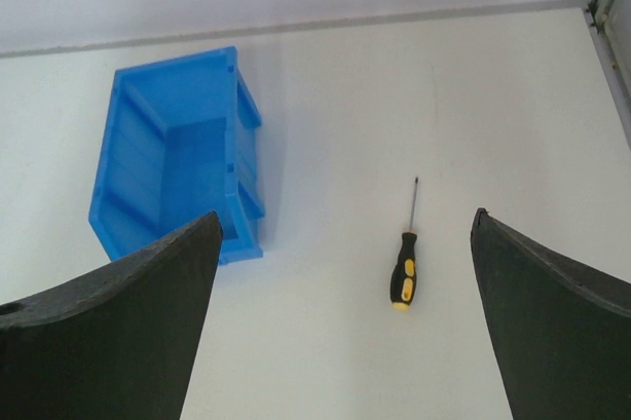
Could you work out how far sideways the hand needs to shift to line up with the screwdriver? (in cm) right: 5.9 cm
Along the approach axis, how far is the screwdriver ahead of the jaws? (in cm) 12.1 cm
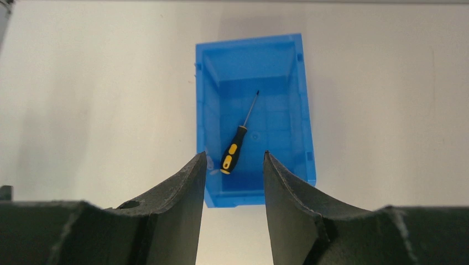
Could you work out how far sideways the hand needs to shift to line up with the screwdriver? (in cm) left: 0.8 cm
Along the approach axis, how far is the screwdriver ahead of the jaws? (in cm) 13.6 cm
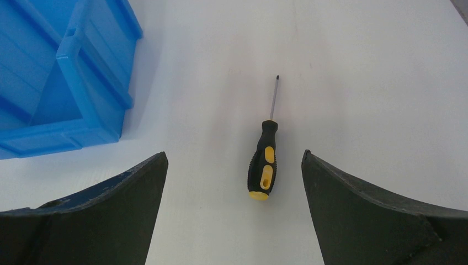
Could you work out how far sideways the hand needs to shift to line up with the screwdriver? (in cm) right: 2.6 cm
Along the approach axis, how far is the screwdriver ahead of the jaws? (in cm) 3.2 cm
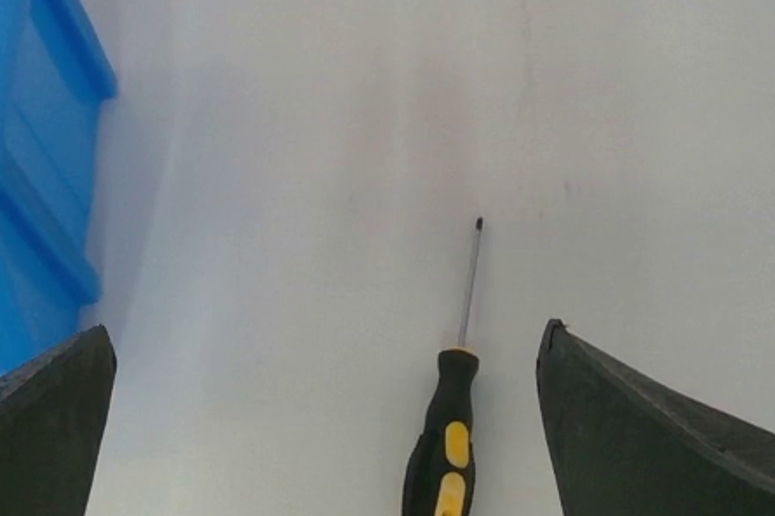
Could you work out how far sideways the hand needs to shift to line up with the screwdriver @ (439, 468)? (in cm) right: 4.3 cm
Along the approach axis, how far is the screwdriver ahead of the jaws? (in cm) 3.6 cm
